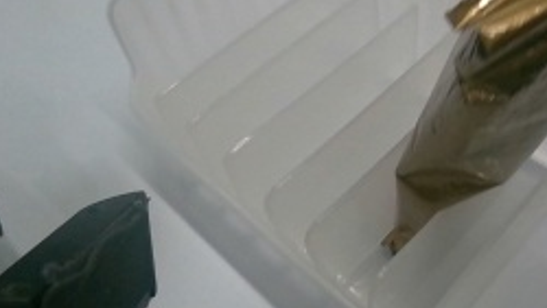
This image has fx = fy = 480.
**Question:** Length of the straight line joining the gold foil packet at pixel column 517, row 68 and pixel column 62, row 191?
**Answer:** 26.0 centimeters.

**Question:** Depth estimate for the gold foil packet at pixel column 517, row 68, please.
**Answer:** 9.1 centimeters.

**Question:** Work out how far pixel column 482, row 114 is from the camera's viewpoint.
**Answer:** 10.7 centimeters.

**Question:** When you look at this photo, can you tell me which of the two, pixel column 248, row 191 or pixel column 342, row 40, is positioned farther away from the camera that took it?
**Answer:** Pixel column 342, row 40.

